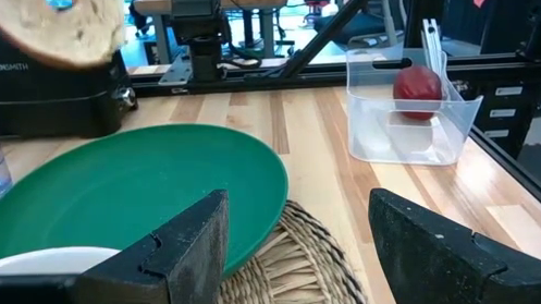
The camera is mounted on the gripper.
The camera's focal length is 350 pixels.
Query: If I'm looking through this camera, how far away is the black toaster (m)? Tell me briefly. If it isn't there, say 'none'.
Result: Somewhere near 0.462 metres.
